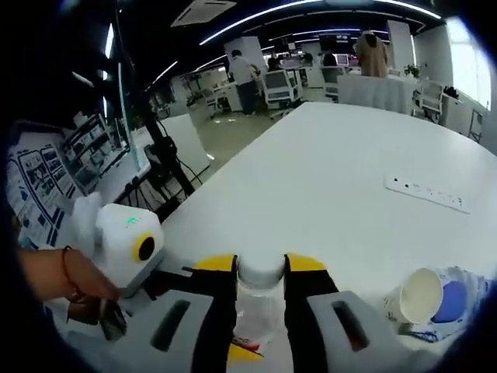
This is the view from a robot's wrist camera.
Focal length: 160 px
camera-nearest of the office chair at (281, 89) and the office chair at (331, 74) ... The office chair at (331, 74)
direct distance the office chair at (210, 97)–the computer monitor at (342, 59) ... 3669 mm
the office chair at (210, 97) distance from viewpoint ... 4268 mm
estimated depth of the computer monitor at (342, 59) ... 2053 mm
